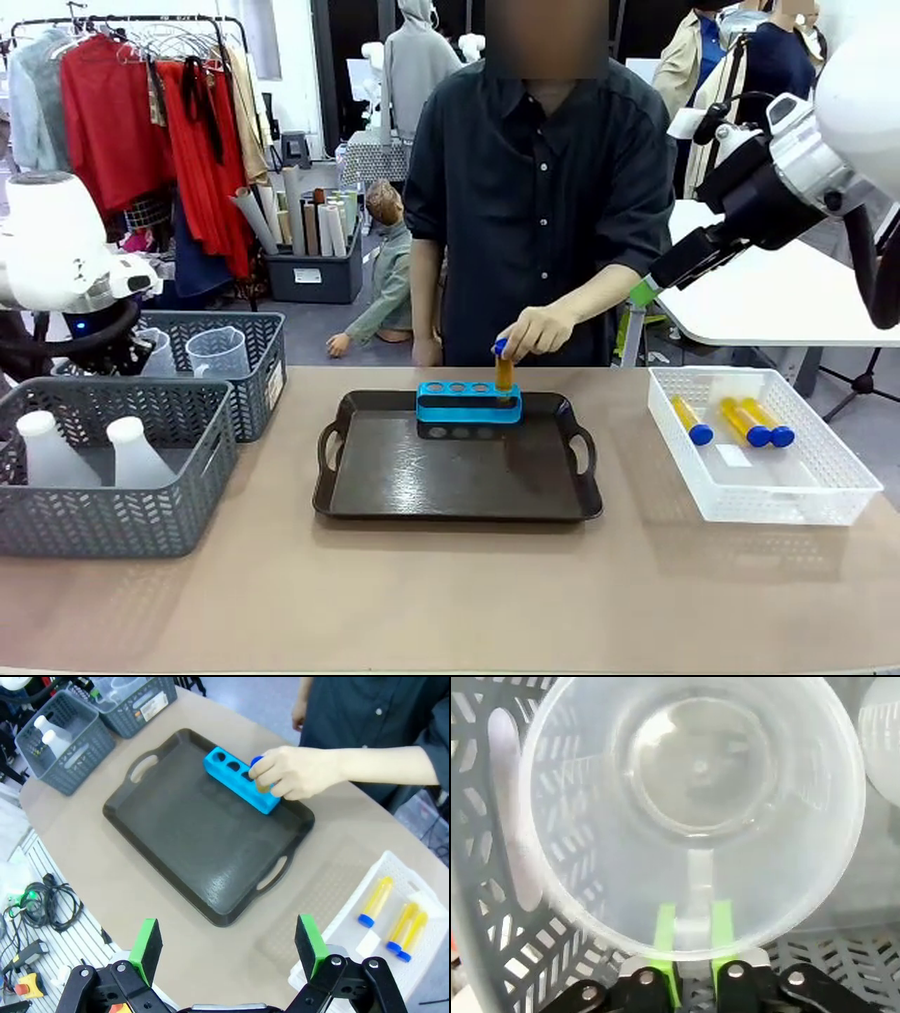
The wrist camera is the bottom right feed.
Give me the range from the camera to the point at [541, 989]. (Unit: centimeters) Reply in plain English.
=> The distance between the lens and the point at [541, 989] is 15.3 cm.
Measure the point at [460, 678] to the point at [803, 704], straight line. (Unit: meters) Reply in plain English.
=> The Euclidean distance from the point at [460, 678] to the point at [803, 704] measures 0.113 m.
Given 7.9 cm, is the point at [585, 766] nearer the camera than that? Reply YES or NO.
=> NO.
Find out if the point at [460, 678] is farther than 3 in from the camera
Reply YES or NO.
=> YES.
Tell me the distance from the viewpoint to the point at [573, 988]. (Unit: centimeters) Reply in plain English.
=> The depth of the point at [573, 988] is 10.3 cm.
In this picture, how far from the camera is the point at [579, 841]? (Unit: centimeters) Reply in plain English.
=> From the viewpoint of this photo, the point at [579, 841] is 13.6 cm away.
